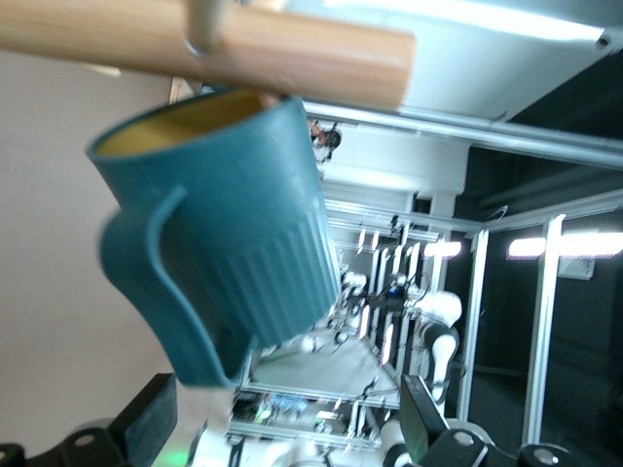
Operator: how to center the jaws on the dark teal cup? left or right, up or down, how much
(in cm)
Robot: left by 2.1 cm; up by 6.3 cm
Operator: In the tool frame, what's the up-or-down component of the offset to the handle located at (130, 258) from the tool axis (cm)?
Robot: up by 6.1 cm
Operator: The gripper needs to line up with the handle located at (130, 258); what side-to-side move does that take (cm)?
Robot: left by 4.2 cm
